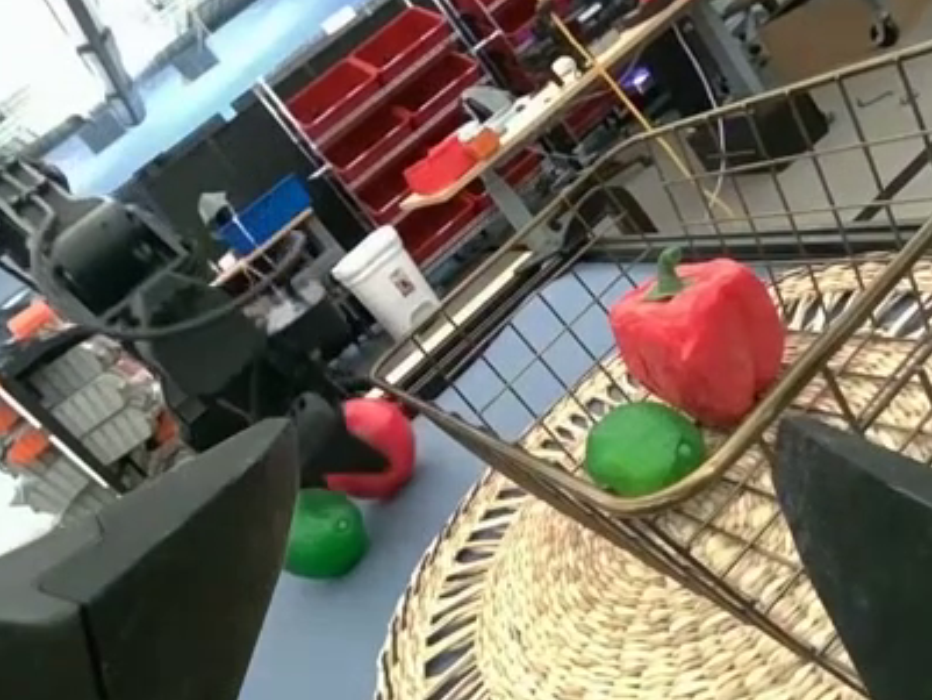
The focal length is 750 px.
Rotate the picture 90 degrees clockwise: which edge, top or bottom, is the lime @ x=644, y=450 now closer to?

bottom

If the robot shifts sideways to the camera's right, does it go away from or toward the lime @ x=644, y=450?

toward

